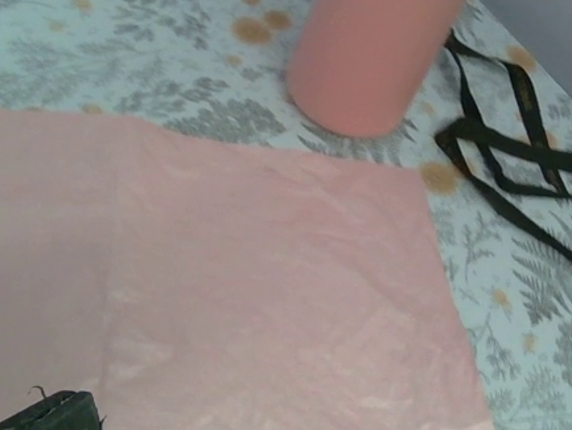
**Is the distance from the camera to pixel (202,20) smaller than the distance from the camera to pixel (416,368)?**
No.

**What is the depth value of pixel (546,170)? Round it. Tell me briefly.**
0.60 m or so.

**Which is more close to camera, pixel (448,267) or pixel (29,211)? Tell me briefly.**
Pixel (29,211) is closest.

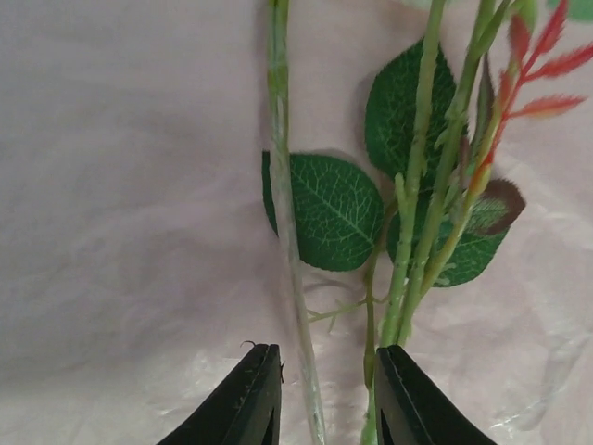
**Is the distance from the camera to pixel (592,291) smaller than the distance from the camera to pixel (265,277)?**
No.

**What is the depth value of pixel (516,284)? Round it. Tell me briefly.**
0.14 m or so.

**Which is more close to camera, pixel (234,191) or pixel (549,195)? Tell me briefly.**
Pixel (234,191) is closest.

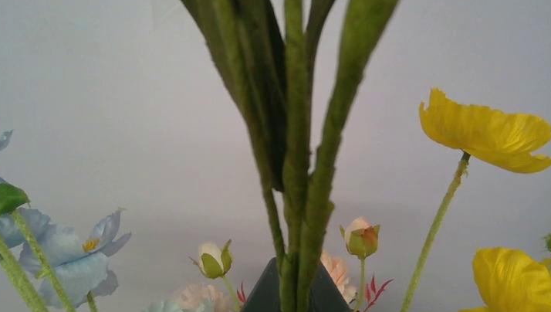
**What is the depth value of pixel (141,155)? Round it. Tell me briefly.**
0.46 m or so.

